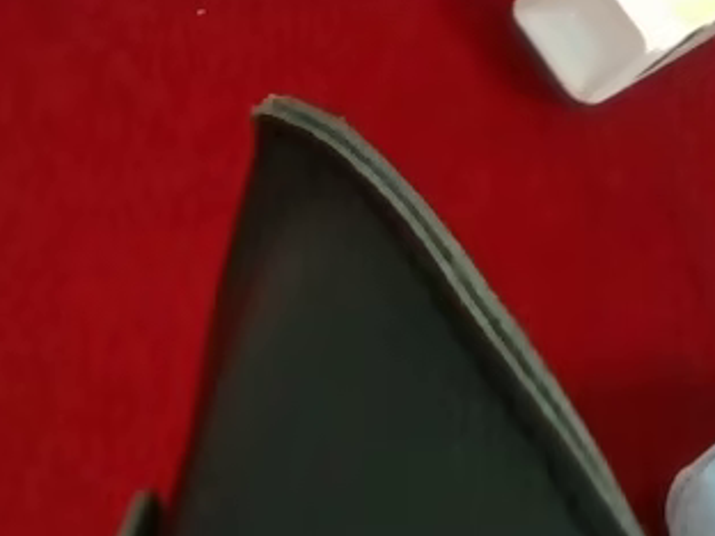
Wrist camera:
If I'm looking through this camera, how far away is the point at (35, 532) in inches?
approx. 12.7 inches
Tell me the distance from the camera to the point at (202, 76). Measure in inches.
approx. 15.5 inches
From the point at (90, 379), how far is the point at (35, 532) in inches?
approx. 1.6 inches
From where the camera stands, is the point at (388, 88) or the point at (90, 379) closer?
the point at (90, 379)
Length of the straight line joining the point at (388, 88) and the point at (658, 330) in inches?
approx. 4.3 inches
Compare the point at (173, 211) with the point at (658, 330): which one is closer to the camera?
the point at (173, 211)
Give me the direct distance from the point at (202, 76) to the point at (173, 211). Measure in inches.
approx. 1.7 inches
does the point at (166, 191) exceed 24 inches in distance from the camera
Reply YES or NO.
NO
